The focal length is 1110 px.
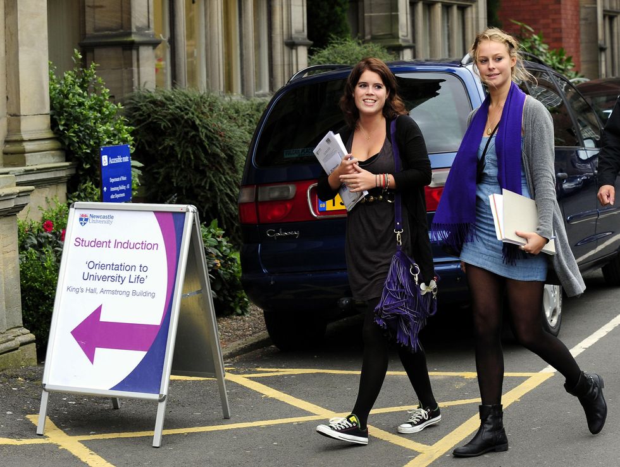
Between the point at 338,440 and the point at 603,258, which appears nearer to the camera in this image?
the point at 338,440

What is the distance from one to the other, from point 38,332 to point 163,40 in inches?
242

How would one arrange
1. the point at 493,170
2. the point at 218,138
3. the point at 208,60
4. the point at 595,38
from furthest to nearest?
the point at 595,38 > the point at 208,60 > the point at 218,138 > the point at 493,170

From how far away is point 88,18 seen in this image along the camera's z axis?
1170cm

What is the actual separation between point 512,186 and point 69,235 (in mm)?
2393

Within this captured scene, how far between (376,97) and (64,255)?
6.20 feet

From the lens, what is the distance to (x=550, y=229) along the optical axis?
4906mm

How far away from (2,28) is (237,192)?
3273 millimetres

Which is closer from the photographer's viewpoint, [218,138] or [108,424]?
[108,424]

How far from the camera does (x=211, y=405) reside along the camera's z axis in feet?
20.7

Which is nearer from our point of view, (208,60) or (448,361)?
(448,361)

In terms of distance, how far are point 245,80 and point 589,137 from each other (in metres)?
6.90

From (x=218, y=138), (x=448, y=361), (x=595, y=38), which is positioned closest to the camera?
(x=448, y=361)

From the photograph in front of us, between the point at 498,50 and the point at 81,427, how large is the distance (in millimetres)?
2896

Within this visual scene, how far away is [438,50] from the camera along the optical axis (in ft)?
69.4

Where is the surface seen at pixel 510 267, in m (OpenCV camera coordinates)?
(0.91, 0.15, 5.02)

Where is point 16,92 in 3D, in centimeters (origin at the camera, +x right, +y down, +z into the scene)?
(-244, -117, 919)

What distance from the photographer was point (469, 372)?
22.5 ft

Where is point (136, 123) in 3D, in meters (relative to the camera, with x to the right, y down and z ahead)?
(-1.77, -1.12, 11.29)

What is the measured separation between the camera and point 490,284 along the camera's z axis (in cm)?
507

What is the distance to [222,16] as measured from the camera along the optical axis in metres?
13.9

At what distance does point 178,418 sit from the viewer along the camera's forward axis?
19.8ft

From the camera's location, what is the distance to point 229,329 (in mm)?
8625
